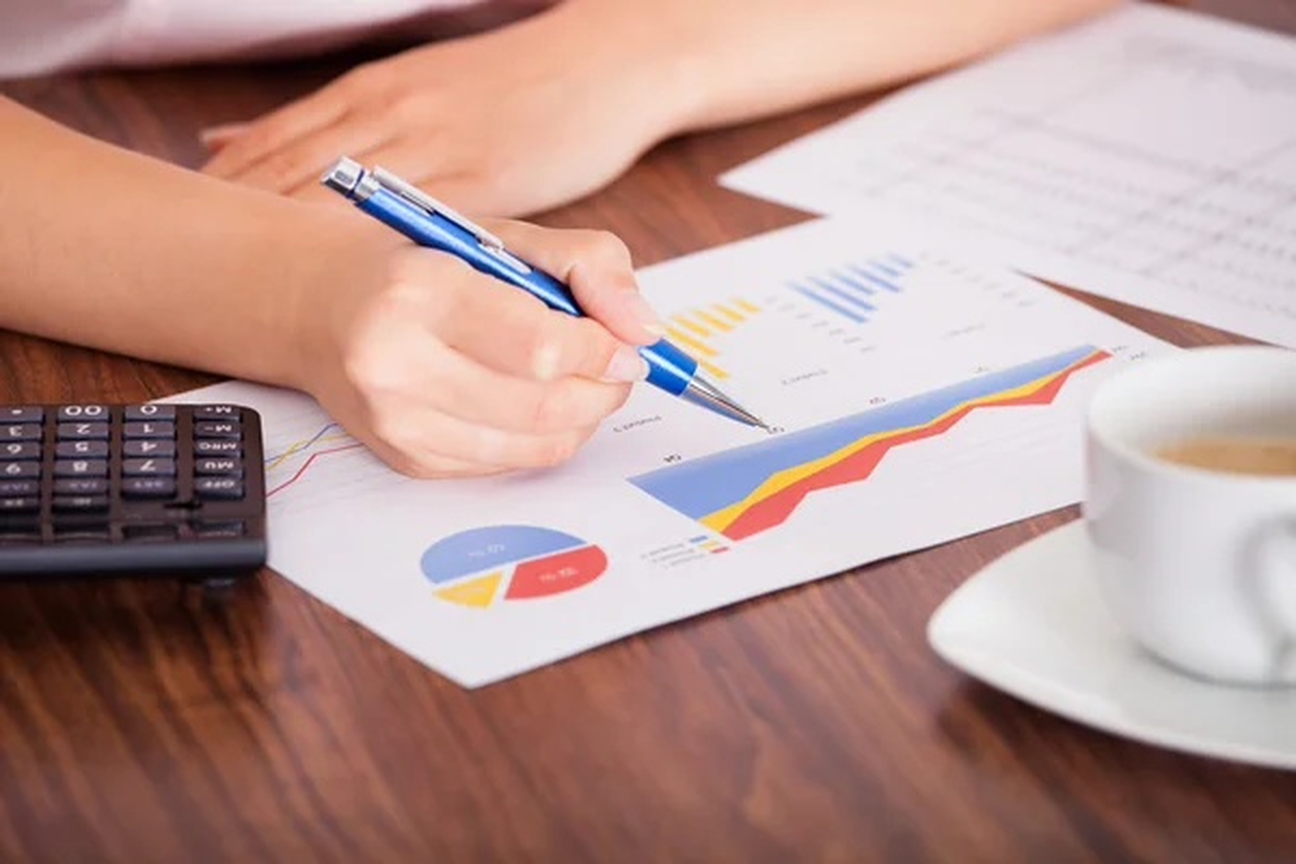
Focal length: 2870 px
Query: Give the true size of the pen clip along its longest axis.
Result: roughly 40 millimetres
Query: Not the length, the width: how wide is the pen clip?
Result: roughly 3 millimetres
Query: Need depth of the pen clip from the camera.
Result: roughly 760 millimetres
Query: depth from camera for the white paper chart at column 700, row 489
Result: roughly 771 millimetres
